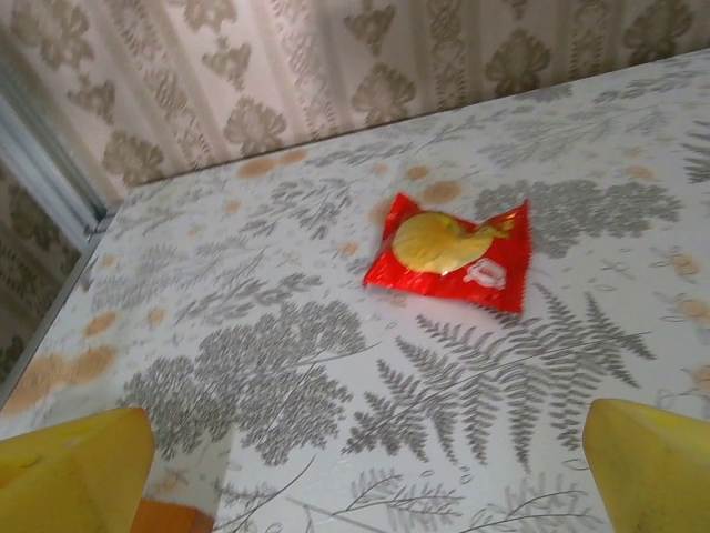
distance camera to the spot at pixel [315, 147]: 45.7 cm
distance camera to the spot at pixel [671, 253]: 25.3 cm
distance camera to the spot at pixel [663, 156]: 32.1 cm
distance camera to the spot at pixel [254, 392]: 24.5 cm
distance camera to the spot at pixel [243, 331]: 28.2 cm
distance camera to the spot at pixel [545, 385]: 21.0 cm
